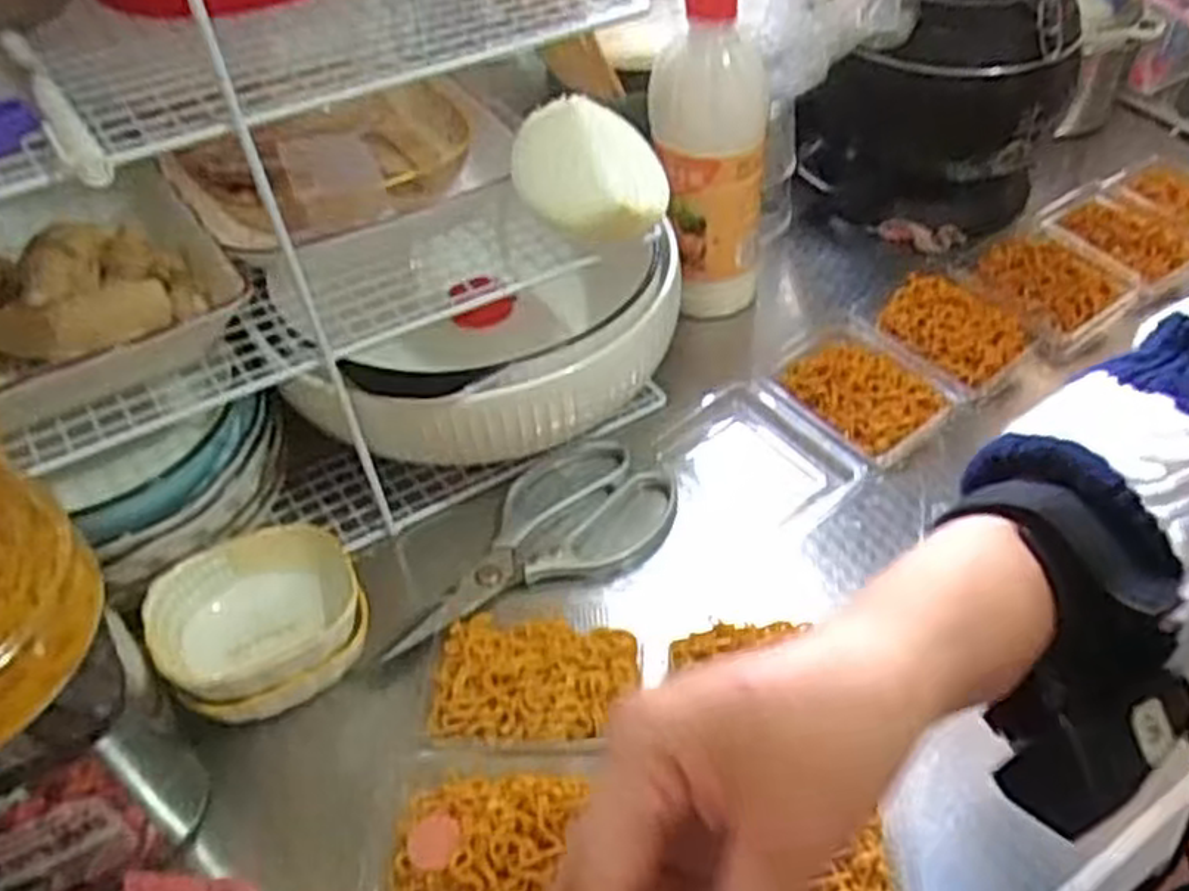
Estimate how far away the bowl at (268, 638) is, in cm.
49.4
